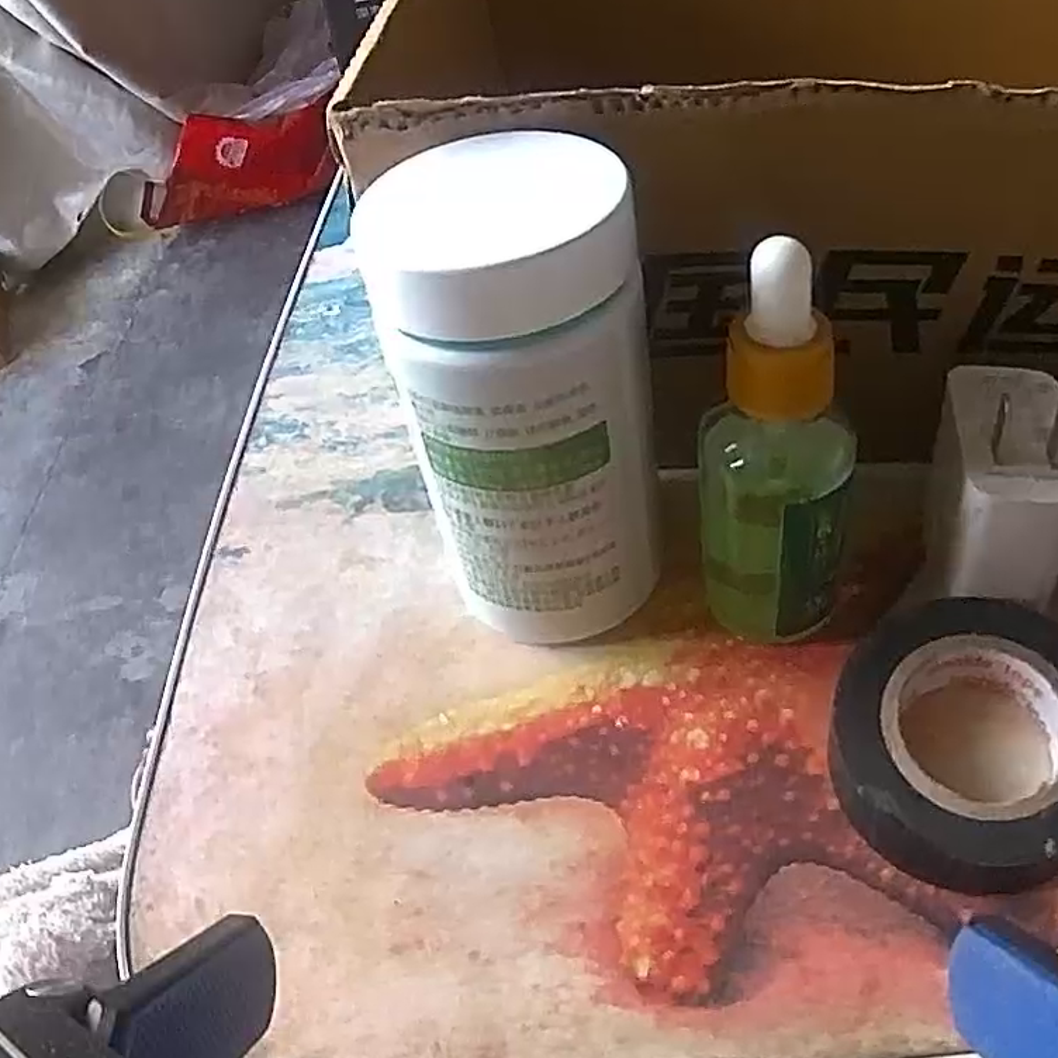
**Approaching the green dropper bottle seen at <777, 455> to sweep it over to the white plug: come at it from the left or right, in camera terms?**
left

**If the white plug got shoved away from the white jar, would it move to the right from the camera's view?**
yes

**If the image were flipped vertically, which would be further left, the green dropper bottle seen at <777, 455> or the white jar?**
the white jar

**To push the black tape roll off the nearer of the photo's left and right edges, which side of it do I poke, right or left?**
left

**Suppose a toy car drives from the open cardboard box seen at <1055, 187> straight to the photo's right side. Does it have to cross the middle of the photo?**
no

